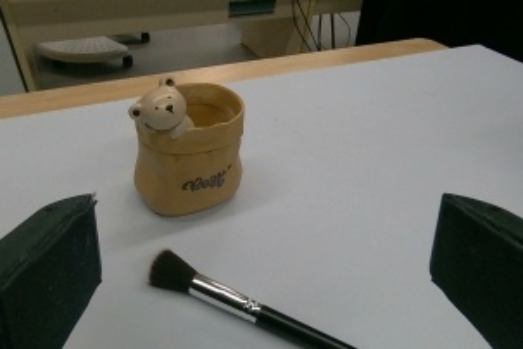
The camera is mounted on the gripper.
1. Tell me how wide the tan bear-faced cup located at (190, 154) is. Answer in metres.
Around 0.071 metres, I'd say.
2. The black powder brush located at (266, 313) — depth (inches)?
It's roughly 8.6 inches from the lens.
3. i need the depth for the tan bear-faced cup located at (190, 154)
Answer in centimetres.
Roughly 25.0 centimetres from the viewpoint.
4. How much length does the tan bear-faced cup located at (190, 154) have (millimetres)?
I'd say 100 millimetres.
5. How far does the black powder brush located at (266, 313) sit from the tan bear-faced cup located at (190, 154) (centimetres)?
The distance is about 11.1 centimetres.
